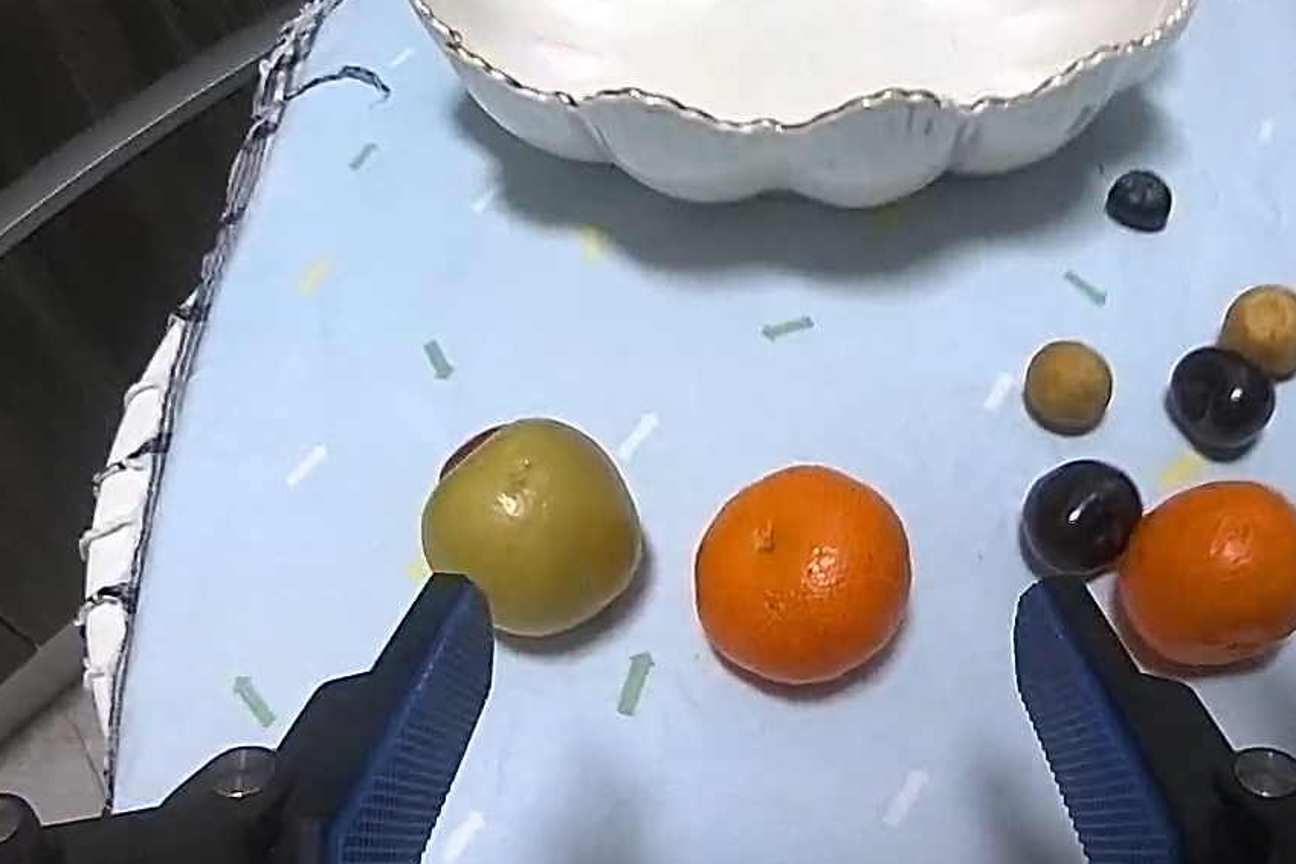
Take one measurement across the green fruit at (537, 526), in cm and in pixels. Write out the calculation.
Actual span ≈ 4.5 cm
Edge pixels: (461, 457), (616, 597)
Apparent span = √((616 − 461)² + (597 − 457)²) = 209 px
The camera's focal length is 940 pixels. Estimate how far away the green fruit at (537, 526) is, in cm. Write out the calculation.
Distance from the camera = focal length × actual span ÷ apparent span = 940 × 4.5 ÷ 209 = 20.2 cm
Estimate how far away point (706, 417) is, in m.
0.25
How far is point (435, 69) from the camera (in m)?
0.37
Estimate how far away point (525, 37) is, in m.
0.34
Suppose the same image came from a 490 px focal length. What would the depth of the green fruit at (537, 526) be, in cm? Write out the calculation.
Distance from the camera = focal length × actual span ÷ apparent span = 490 × 4.5 ÷ 209 = 10.6 cm
